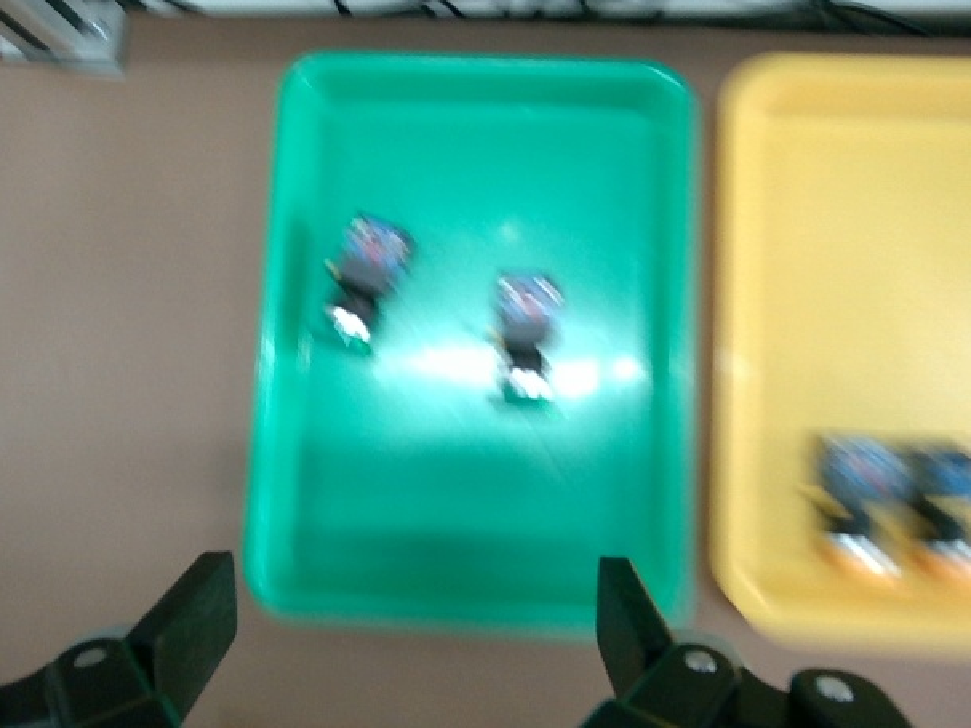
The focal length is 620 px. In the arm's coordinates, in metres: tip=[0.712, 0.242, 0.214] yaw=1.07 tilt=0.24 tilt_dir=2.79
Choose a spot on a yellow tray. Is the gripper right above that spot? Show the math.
Yellow tray: at (845, 232)
Spot straight below the gripper: (456, 489)
Error right in the image ≈ 0.244 m
Error up in the image ≈ 0.152 m
Image right, in the arm's axes = (cos(yaw), sin(yaw)) = (cos(1.07), sin(1.07)) = (0.480, 0.877)
Image up, in the arm's axes = (-sin(yaw), cos(yaw)) = (-0.877, 0.480)
Move = error right × image right + error up × image up = 0.244 × (0.480, 0.877) + 0.152 × (-0.877, 0.480) = (-0.016, 0.287) m
Target = tip + move = (0.712, 0.242) + (-0.016, 0.287) = (0.696, 0.529) m
Length of the move = √((-0.016)² + 0.287²) = 0.287 m
Lined up (within 0.02 m)? 0.287 ≥ 0.02, so no
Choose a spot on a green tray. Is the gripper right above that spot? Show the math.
Green tray: at (418, 500)
Spot straight below the gripper: (456, 489)
Error right in the image ≈ -0.024 m
Error up in the image ≈ -0.006 m
Image right, in the arm's axes = (cos(yaw), sin(yaw)) = (cos(1.07), sin(1.07)) = (0.480, 0.877)
Image up, in the arm's axes = (-sin(yaw), cos(yaw)) = (-0.877, 0.480)
Move = error right × image right + error up × image up = -0.024 × (0.480, 0.877) + (-0.006) × (-0.877, 0.480) = (-0.006, -0.024) m
Target = tip + move = (0.712, 0.242) + (-0.006, -0.024) = (0.706, 0.218) m
Length of the move = √((-0.006)² + (-0.024)²) = 0.025 m
Lined up (within 0.02 m)? 0.025 ≥ 0.02, so no
